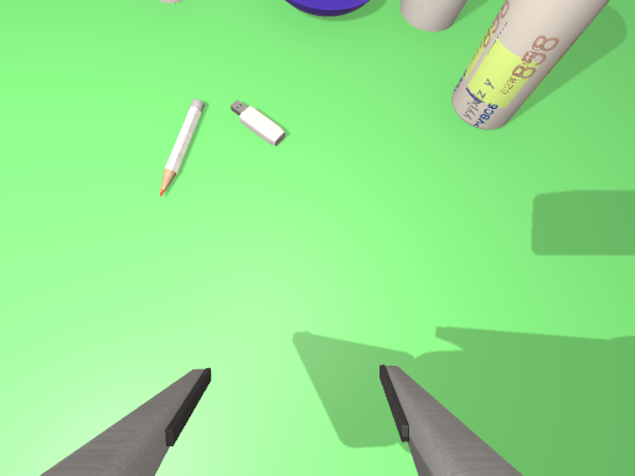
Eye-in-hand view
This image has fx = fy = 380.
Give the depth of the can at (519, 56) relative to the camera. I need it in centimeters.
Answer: The camera is 25 centimeters from the can at (519, 56).
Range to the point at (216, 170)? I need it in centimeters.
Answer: 28 centimeters or so.
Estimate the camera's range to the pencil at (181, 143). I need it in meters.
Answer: That's 0.28 meters.
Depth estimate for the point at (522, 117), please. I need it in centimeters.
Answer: Somewhere near 33 centimeters.
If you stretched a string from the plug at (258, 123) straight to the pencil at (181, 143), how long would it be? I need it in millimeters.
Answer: That's roughly 59 millimeters.
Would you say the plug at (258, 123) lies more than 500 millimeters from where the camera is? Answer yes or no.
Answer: No
